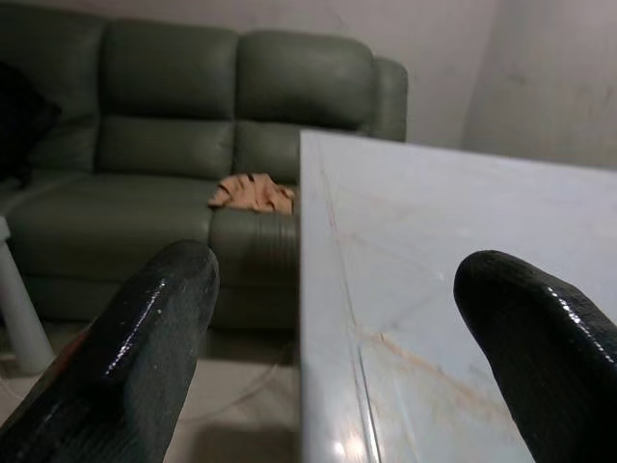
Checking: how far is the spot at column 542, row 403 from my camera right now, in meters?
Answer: 0.071 m
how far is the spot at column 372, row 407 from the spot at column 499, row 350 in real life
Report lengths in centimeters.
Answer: 13.2 cm
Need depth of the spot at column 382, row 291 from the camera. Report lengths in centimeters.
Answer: 29.9 cm
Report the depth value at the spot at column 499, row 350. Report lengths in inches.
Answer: 3.3 in
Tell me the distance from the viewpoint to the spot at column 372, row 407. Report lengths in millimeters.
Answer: 199 mm
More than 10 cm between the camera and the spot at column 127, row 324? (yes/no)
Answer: no
